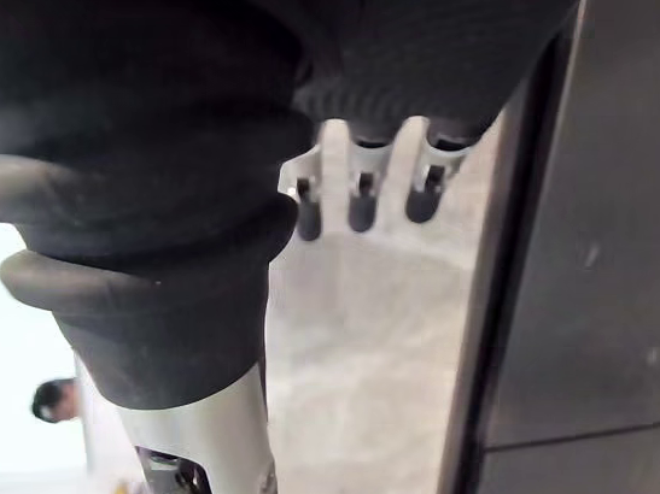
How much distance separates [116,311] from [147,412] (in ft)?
0.07

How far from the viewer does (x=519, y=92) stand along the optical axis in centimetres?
23.8

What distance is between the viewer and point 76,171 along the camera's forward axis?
0.147 feet

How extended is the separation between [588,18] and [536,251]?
15.4 cm

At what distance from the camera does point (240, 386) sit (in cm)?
6.9

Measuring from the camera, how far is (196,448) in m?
0.07

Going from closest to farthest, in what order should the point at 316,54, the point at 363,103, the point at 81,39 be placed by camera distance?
the point at 81,39 → the point at 316,54 → the point at 363,103

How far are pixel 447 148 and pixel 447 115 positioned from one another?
0.04 metres

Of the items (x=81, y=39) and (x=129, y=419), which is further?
(x=129, y=419)

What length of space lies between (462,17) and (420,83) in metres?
0.02

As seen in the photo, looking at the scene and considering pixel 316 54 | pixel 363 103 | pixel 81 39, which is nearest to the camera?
pixel 81 39

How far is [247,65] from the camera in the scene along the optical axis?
1.91 inches

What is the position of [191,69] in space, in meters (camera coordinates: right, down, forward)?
(-0.016, -0.021, 0.044)

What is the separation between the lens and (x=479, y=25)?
0.200 feet

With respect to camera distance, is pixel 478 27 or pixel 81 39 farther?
pixel 478 27

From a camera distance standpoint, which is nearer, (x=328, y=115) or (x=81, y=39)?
(x=81, y=39)

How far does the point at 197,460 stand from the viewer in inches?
2.57

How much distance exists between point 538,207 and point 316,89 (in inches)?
9.64

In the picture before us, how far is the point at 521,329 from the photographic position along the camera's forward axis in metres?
0.28

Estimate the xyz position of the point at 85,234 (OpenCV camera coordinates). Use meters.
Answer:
(-0.033, -0.002, 0.050)

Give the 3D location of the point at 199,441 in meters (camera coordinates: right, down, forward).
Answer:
(-0.024, 0.036, 0.065)

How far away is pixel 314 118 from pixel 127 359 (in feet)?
0.19

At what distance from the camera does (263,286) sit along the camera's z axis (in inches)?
2.88
